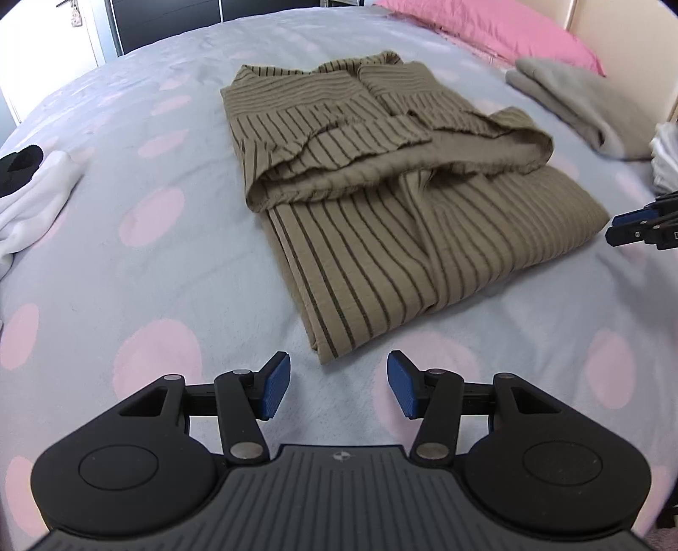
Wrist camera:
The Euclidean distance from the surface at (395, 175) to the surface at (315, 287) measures 4.4 in.
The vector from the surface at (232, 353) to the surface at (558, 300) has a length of 9.8 in.
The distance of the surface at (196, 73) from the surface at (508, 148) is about 22.7 in.
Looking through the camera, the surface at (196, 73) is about 18.9 in away.
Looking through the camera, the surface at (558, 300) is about 8.5 in away.
